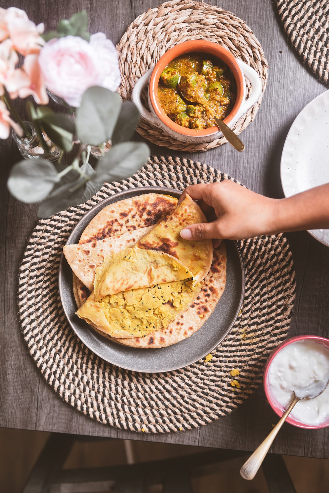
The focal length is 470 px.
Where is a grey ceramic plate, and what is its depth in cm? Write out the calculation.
Pixel: (161, 354)
Edge pixels: (59, 283), (231, 327)
Size in the image = √((231 - 59)² + (327 - 283)²) = 178 px
Actual size ≈ 24.4 cm
Distance from the camera = focal length × actual size / size in the image = 470 × 24.4 / 178 = 64.4 cm
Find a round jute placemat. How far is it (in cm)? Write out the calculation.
Pixel: (158, 389)
Edge pixels: (22, 324), (286, 328)
Size in the image = √((286 - 22)² + (328 - 324)²) = 264 px
Actual size ≈ 37.0 cm
Distance from the camera = focal length × actual size / size in the image = 470 × 37.0 / 264 = 65.9 cm
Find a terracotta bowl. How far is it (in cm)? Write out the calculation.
Pixel: (183, 131)
Edge pixels: (135, 104), (260, 78)
Size in the image = √((260 - 135)² + (104 - 78)²) = 128 px
Actual size ≈ 16.3 cm
Distance from the camera = focal length × actual size / size in the image = 470 × 16.3 / 128 = 59.9 cm
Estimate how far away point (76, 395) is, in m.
0.648
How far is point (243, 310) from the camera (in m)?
0.658
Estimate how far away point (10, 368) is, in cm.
66.7
